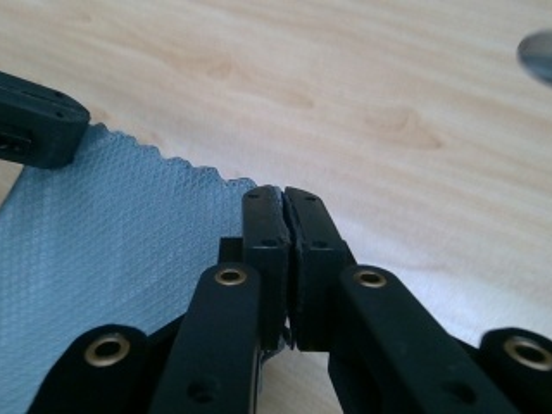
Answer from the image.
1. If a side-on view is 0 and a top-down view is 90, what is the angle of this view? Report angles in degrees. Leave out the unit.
62
